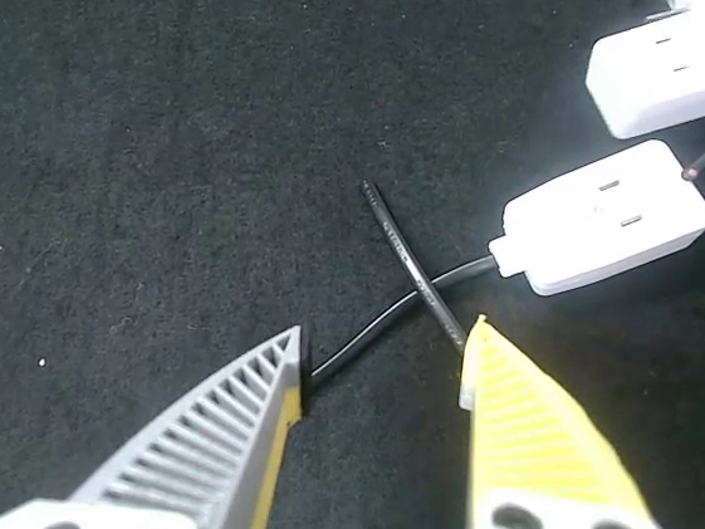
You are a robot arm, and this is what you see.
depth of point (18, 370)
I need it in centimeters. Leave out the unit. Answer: 18.9
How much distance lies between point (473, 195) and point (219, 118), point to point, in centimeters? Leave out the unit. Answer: 9.9
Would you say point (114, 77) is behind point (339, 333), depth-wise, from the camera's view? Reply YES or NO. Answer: YES
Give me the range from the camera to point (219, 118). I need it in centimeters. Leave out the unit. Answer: 21.4
